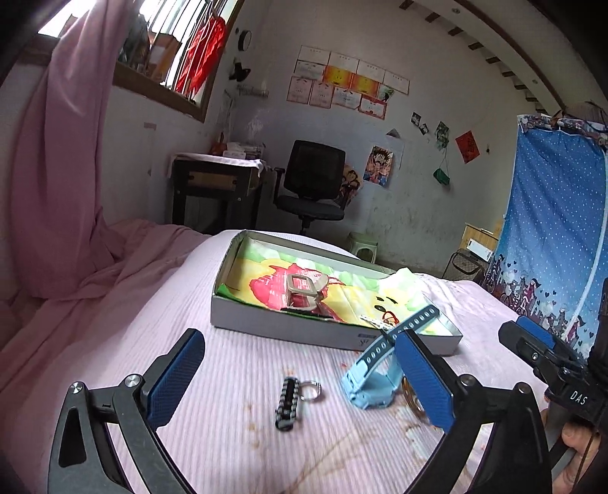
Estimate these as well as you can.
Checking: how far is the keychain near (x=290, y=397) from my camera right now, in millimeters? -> It's about 162 mm away.
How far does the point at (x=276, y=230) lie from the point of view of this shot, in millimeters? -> Roughly 2232 mm from the viewpoint.
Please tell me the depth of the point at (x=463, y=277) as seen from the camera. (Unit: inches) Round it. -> I'd say 53 in.
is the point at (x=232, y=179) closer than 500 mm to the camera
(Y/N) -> N
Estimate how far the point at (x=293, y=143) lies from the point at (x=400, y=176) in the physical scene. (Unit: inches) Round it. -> Straight line: 45 in.
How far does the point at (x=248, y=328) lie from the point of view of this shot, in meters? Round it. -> Its depth is about 0.22 m.
